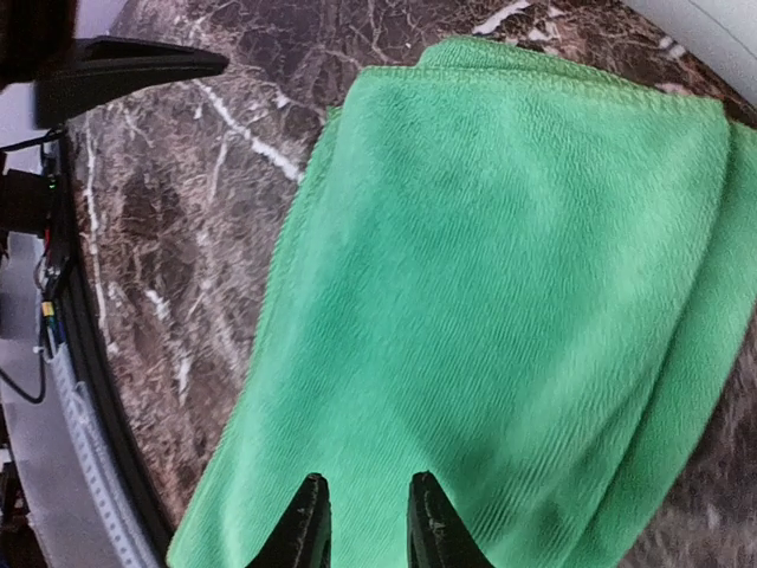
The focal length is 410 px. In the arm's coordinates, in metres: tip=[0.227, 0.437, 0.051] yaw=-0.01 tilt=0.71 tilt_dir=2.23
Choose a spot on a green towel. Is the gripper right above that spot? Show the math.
Green towel: pixel (513, 278)
Where the gripper would land: (416, 454)
Offset right in the picture: about 0.031 m
Offset up in the picture: about 0.055 m
Picture right, in the arm's axes = (cos(yaw), sin(yaw)) = (cos(-0.01), sin(-0.01)) = (1.000, -0.010)
Picture up, in the arm's axes = (-sin(yaw), cos(yaw)) = (0.010, 1.000)
Move = offset right * picture right + offset up * picture up = 0.031 * (1.000, -0.010) + 0.055 * (0.010, 1.000) = (0.032, 0.055) m
Target = tip + move = (0.227, 0.437) + (0.032, 0.055) = (0.259, 0.492) m
Distance to move = sqrt(0.032^2 + 0.055^2) = 0.064 m
Lined up (within 0.02 m)? 0.064 >= 0.02, so no
